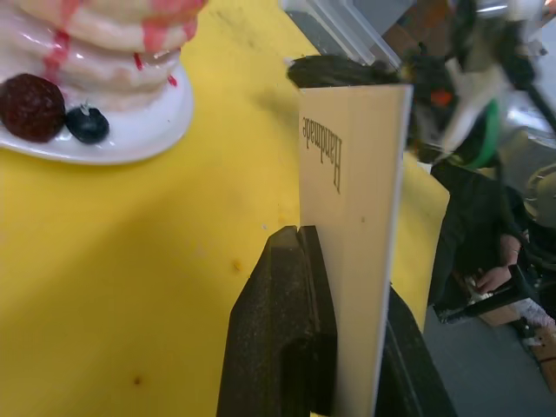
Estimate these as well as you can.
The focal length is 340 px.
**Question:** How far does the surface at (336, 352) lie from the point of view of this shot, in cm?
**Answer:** approx. 5.9 cm

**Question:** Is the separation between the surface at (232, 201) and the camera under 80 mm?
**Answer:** no

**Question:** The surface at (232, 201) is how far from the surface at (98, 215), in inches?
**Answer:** approx. 2.5 in

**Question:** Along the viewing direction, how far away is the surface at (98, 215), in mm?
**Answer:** approx. 122 mm

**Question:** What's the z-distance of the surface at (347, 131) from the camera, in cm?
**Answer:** approx. 6.0 cm

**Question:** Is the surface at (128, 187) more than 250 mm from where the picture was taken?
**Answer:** no

